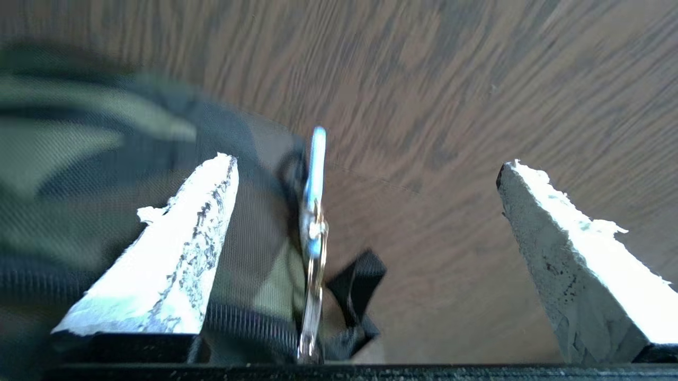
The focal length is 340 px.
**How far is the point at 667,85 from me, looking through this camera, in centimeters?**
25.9 centimeters

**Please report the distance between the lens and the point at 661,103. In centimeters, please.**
26.8 centimeters

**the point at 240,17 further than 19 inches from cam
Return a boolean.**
false

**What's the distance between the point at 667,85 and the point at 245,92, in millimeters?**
320 millimeters

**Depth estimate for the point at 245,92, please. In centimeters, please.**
23.7 centimeters

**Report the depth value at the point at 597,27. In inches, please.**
9.0 inches

